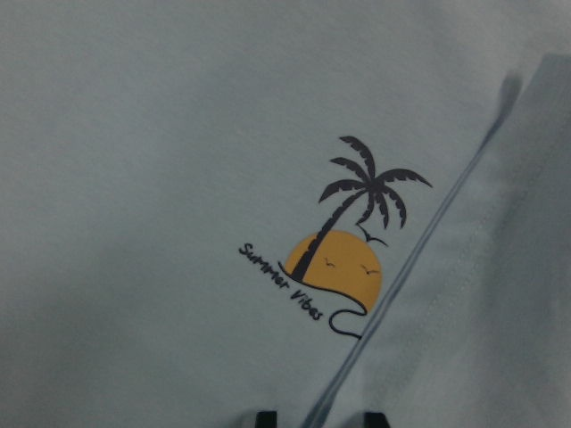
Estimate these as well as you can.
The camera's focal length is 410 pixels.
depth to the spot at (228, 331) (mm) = 153
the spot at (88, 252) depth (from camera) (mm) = 150
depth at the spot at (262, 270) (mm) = 155
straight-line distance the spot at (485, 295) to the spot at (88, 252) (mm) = 149
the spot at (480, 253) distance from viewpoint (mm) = 159
